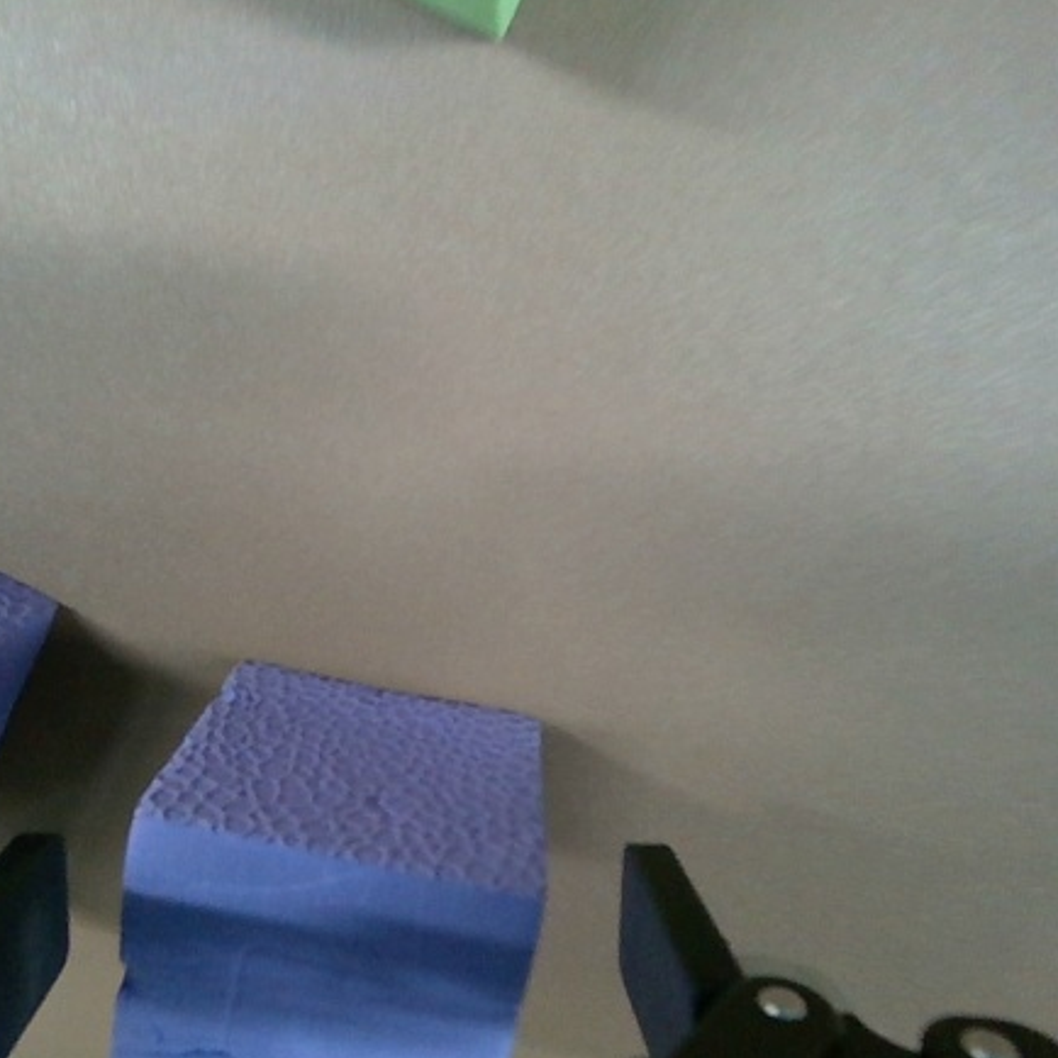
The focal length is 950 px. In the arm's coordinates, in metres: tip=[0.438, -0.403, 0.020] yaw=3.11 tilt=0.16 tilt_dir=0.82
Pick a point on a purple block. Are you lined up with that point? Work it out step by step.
Purple block: pixel (330, 925)
Spot straight below the gripper: (345, 891)
Offset right in the picture ≈ 0.003 m
Offset up in the picture ≈ 0.014 m, ignoring height (the point only appears below the landing spot because of the viewpoint)
Picture right, in the arm's axes = (cos(yaw), sin(yaw)) = (cos(3.11), sin(3.11)) = (-1.000, 0.032)
Picture up, in the arm's axes = (-sin(yaw), cos(yaw)) = (-0.032, -1.000)
Move = offset right · picture right + offset up · picture up = 0.003 · (-1.000, 0.032) + 0.014 · (-0.032, -1.000) = (-0.003, -0.014) m
New position = tip + move = (0.438, -0.403) + (-0.003, -0.014) = (0.435, -0.417) m
Distance to move = √((-0.003)² + (-0.014)²) = 0.014 m
Lined up (within 0.02 m)? 0.014 < 0.02, so yes
